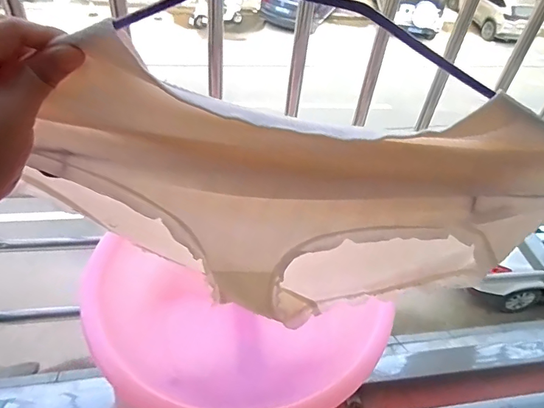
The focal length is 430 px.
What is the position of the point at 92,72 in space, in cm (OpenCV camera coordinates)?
(-10.8, -8.1, 26.1)

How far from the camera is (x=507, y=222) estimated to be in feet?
1.00

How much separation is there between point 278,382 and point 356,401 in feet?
0.33

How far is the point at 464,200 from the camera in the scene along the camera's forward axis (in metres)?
0.30

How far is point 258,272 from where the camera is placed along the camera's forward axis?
367mm

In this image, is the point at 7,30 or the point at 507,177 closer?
the point at 7,30

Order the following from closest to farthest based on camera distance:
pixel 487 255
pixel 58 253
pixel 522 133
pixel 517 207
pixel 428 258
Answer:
pixel 522 133, pixel 517 207, pixel 487 255, pixel 428 258, pixel 58 253

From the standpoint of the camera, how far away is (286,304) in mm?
421

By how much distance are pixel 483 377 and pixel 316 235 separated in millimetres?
359

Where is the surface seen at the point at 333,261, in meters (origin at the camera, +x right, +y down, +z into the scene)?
(0.057, 0.051, 0.383)

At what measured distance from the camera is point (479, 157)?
271 mm

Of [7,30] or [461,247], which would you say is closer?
[7,30]

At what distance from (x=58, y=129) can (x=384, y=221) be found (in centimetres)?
23.6

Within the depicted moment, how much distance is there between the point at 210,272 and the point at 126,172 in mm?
111

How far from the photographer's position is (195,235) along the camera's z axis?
34.1cm

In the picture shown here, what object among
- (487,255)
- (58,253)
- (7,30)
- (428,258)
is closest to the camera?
(7,30)

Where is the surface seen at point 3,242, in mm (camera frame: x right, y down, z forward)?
(-382, 54, 639)

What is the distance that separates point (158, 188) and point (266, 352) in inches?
12.39

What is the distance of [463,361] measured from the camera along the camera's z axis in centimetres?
57.1

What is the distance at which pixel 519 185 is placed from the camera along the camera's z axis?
28.3 cm

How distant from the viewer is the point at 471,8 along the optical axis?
56.6 cm

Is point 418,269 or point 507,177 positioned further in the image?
point 418,269

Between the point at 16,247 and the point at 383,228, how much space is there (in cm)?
56.3
